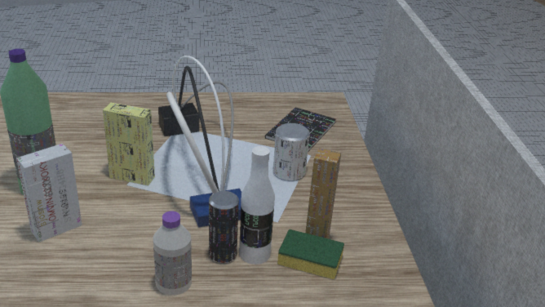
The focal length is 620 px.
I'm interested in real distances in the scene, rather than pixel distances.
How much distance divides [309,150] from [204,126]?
360 millimetres

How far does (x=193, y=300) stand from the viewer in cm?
106.3

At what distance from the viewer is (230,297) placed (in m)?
1.07

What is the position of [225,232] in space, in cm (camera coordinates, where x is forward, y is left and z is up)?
(110.4, 8.4, -14.1)

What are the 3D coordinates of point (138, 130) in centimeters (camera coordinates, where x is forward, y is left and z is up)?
(126.7, 27.6, 4.8)

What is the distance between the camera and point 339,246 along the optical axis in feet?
3.80

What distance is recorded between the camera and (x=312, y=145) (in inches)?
59.52

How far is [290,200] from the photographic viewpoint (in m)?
1.33

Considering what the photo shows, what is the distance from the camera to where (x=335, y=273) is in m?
1.13

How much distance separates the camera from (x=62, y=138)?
1482mm

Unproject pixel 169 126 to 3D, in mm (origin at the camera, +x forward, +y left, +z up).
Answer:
(1503, 251, 67)

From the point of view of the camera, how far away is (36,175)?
1.09 m

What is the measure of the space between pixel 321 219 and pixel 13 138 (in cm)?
62.5

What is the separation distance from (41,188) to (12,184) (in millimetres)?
247

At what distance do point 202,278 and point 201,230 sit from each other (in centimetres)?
13.6

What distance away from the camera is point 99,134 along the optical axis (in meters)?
1.51

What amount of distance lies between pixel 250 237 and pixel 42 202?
39.2 cm

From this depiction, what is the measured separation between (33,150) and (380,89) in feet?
3.07
